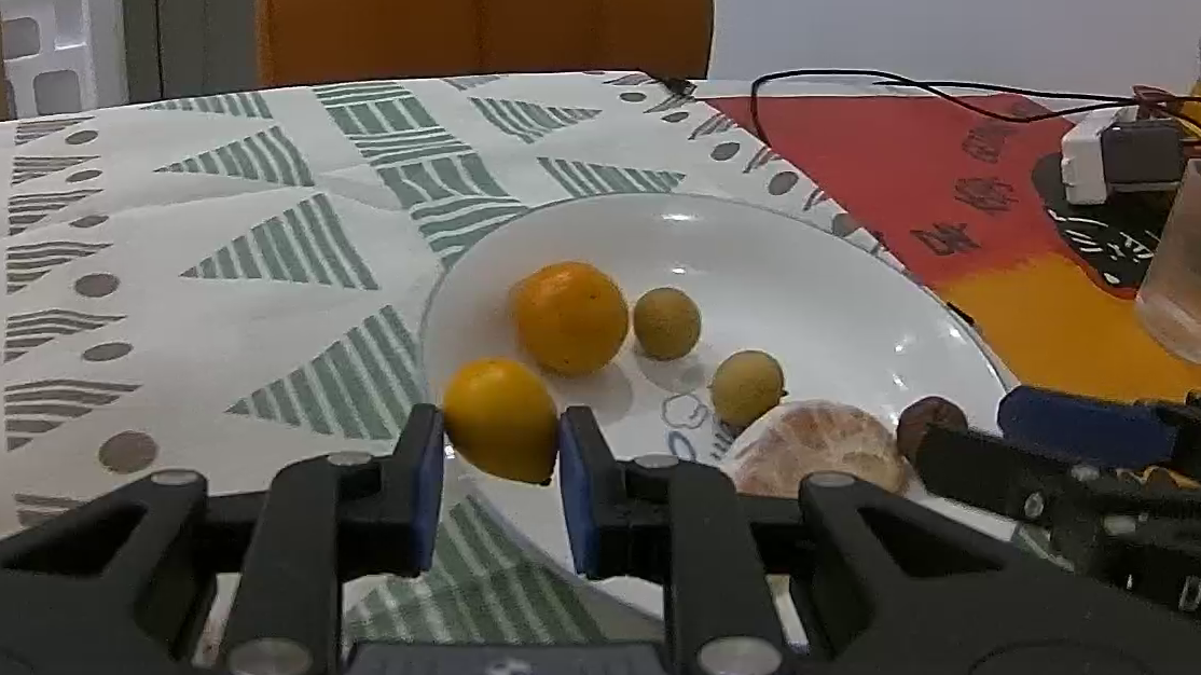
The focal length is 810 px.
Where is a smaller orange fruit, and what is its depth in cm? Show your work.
Location: (569, 311)
Endpoints: (554, 264), (590, 373)
Size in the image = sqrt((590 - 554)^2 + (373 - 264)^2) = 115 px
Actual size ≈ 3.9 cm
Depth = focal length * actual size / size in the image = 810 * 3.9 / 115 = 27.5 cm
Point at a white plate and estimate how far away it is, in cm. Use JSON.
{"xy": [851, 330], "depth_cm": 29.7}
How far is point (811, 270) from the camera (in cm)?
31.2
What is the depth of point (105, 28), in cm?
144.2
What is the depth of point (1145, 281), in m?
0.374
